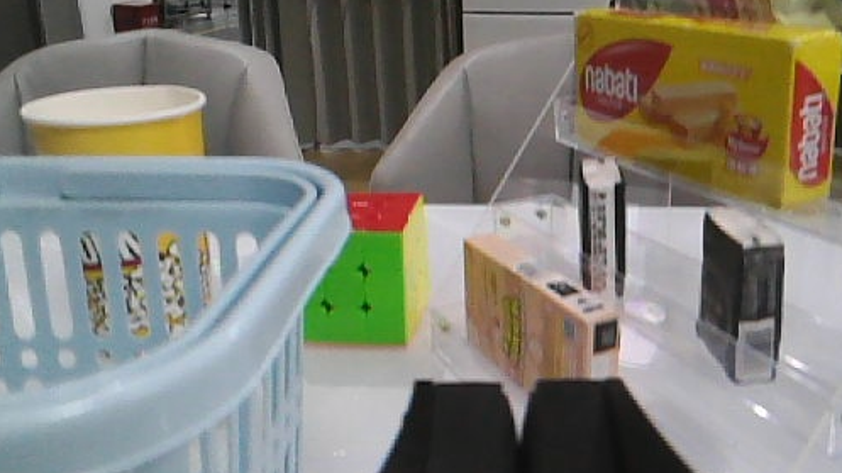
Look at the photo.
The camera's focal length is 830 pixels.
hey which is further back, the colour cube seen at 370,268 or the yellow nabati box seen at 709,104
=> the colour cube
Compute the norm of the vector from the tissue seen at 742,294 to the beige carton seen at 536,307.
=> about 0.141 m
What is the length of the tissue seen at 742,294 at its widest or tallest, whichever is longer?
=> about 0.086 m
If you measured from the camera, would the beige carton seen at 536,307 or the tissue seen at 742,294 be closer?
=> the tissue
